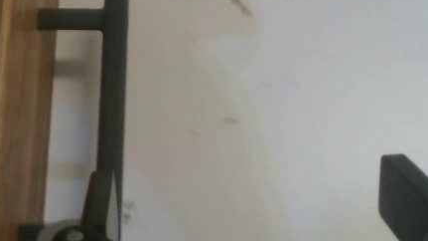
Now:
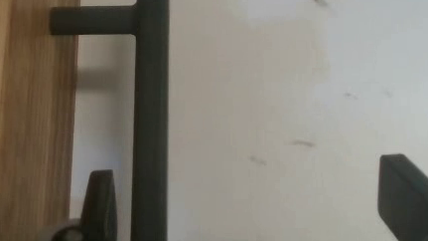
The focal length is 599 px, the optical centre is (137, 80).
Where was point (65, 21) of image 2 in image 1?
[48, 19]
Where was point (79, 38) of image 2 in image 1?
[58, 32]
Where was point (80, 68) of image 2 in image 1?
[58, 57]
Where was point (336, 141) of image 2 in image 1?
[253, 119]
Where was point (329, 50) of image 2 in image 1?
[251, 50]
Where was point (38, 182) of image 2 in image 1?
[26, 139]
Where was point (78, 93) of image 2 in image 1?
[55, 78]
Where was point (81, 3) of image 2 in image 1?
[60, 4]
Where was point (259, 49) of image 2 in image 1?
[199, 47]
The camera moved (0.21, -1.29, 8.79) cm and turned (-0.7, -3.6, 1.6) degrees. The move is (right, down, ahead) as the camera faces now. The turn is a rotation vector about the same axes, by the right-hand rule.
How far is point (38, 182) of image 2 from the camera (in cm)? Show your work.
Match in image 1: (26, 139)
Lens distortion: small
With the camera's turn undone = (26, 139) rotated by (0.7, 3.6, -1.6) degrees = (66, 134)
Shift in y = 134 − 182 = -48 px
Pixels from centre = 134 − 80 = 54 px
Depth = (focal length × move down − pixels from centre × move ahead) / shift = (599 × (-1.29) − 54 × 8.79) / (-48) = (-772.71 − 474.66) / (-48) = -1247.37 / (-48) = 26.0 cm
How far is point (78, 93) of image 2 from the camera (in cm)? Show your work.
Match in image 1: (55, 78)
Lens distortion: small
With the camera's turn undone = (55, 78) rotated by (0.7, 3.6, -1.6) degrees = (93, 72)
Shift in y = 72 − 93 = -21 px
Pixels from centre = 72 − 80 = -8 px
Depth = (focal length × move down − pixels from centre × move ahead) / shift = (599 × (-1.29) − (-8) × 8.79) / (-21) = (-772.71 − (-70.32)) / (-21) = -702.39 / (-21) = 33.4 cm
